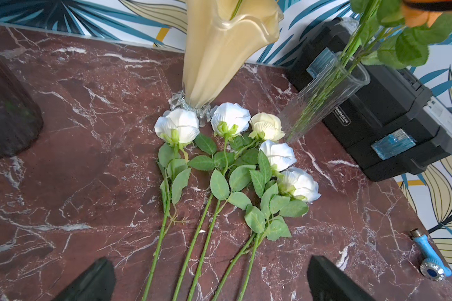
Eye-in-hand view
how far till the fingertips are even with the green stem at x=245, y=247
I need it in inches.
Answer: 6.9 in
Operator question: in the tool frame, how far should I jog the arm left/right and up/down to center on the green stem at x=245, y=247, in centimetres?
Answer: Right 5.7 cm; down 20.8 cm
